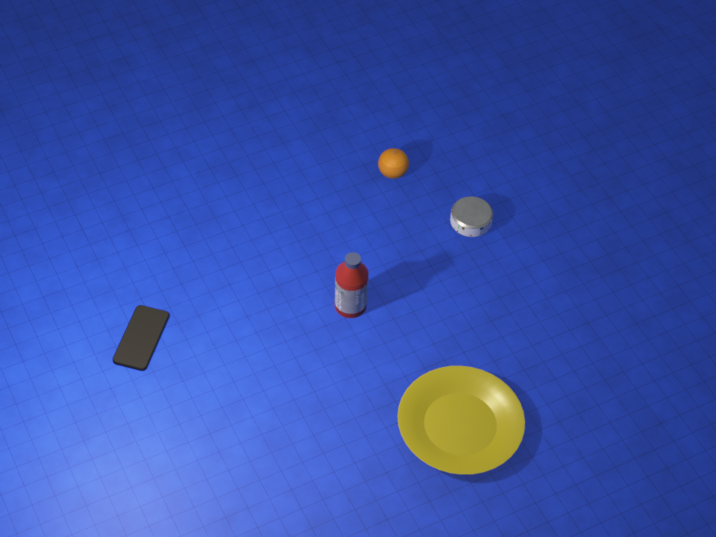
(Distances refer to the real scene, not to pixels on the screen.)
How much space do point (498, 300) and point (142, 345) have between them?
2.278 feet

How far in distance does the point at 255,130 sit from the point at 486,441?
88.4 cm

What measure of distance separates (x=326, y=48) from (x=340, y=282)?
741 mm

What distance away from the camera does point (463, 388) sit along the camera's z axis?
2789 mm

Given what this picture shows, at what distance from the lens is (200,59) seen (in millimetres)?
3306

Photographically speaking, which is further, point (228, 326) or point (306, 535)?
point (228, 326)

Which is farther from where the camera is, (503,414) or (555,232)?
(555,232)

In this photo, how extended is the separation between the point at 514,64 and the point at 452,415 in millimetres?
941

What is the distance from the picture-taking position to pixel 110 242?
117.39 inches

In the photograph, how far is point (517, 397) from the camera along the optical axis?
2.764m

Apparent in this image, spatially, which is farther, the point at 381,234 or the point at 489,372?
the point at 381,234

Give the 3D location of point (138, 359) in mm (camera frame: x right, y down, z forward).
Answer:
(-412, 171, 2803)

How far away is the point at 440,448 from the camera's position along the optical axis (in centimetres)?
271.2

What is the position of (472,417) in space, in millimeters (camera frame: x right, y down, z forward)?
(211, 274, 2755)

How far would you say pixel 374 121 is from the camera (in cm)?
320.9

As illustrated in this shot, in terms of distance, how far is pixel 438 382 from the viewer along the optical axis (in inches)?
109.79

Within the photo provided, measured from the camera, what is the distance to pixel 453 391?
109.72 inches
